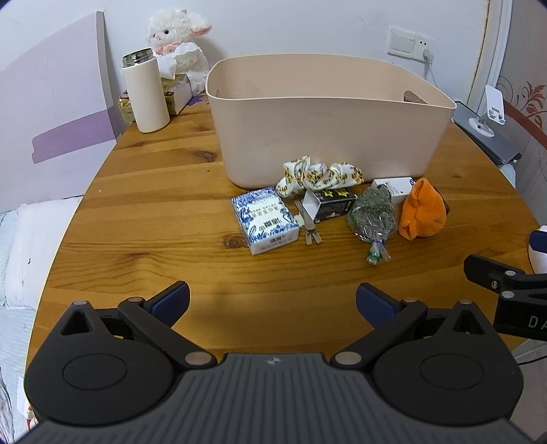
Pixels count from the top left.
Query: If this photo were printed on clear film and viewed from the front, would the orange plush be on the right or left of the cream flask?
Result: right
Query: Starting at the camera, which would the arm touch after the longer straight move, the white plush lamb or the orange plush?
Result: the white plush lamb
Query: Would a gripper moving from the orange plush to the white plush lamb need to go leftward in the frame?
Result: yes
Query: Reading the image from its top edge downward, does the cream flask come before the orange plush?
Result: yes
